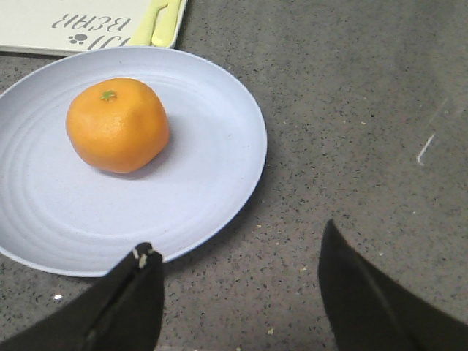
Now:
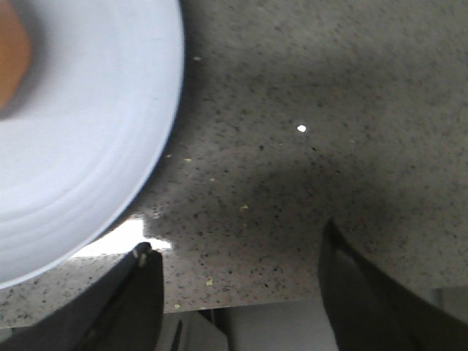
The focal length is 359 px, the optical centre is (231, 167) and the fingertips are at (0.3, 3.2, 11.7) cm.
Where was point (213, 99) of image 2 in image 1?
[279, 190]
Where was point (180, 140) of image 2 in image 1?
[254, 212]
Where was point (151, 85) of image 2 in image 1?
[240, 169]
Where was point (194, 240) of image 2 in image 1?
[259, 290]
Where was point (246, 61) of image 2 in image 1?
[303, 170]
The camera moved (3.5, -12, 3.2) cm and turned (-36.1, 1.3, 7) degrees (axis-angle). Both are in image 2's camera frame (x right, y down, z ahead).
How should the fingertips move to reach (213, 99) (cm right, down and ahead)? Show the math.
Same point in image 1: (279, 190)
Lens distortion: small
Without the rotation = (279, 190) rotated by (36.1, -1.3, -7) degrees = (266, -68)
Shift in y = -68 - 99 = -167 px
Pixels from centre = -68 - 167 = -235 px
Depth = (focal length × move down - pixels from centre × move ahead) / shift = (359 × (-12) - (-235) × 3.2) / (-167) = (-4308 - (-752)) / (-167) = -3556 / (-167) = 21.3 cm
Right of the camera = (x - centre x) × depth / focal length = (213 - 231) × 21.3 / 359 = -1.1 cm
Down from the camera = (y - centre y) × depth / focal length = (99 - 167) × 21.3 / 359 = -4.0 cm
From the fingertips = (right, down, depth) - fingertips = (-1.1, -4.0, 21.3) - (0.3, 3.2, 11.7) = (-1.4, -7.2, 9.6) cm
Between the fingers? no
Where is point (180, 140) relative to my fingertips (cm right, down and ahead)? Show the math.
Same point in image 1: (254, 212)
Lens distortion: small
Without the rotation = (254, 212) rotated by (36.1, -1.3, -7) degrees = (239, -34)
Shift in y = -34 - 140 = -174 px
Pixels from centre = -34 - 167 = -201 px
Depth = (focal length × move down - pixels from centre × move ahead) / shift = (359 × (-12) - (-201) × 3.2) / (-174) = (-4308 - (-643.2)) / (-174) = -3664.8 / (-174) = 21.1 cm
Right of the camera = (x - centre x) × depth / focal length = (180 - 231) × 21.1 / 359 = -3.0 cm
Down from the camera = (y - centre y) × depth / focal length = (140 - 167) × 21.1 / 359 = -1.6 cm
From the fingertips = (right, down, depth) - fingertips = (-3.0, -1.6, 21.1) - (0.3, 3.2, 11.7) = (-3.3, -4.8, 9.4) cm
Between the fingers? no
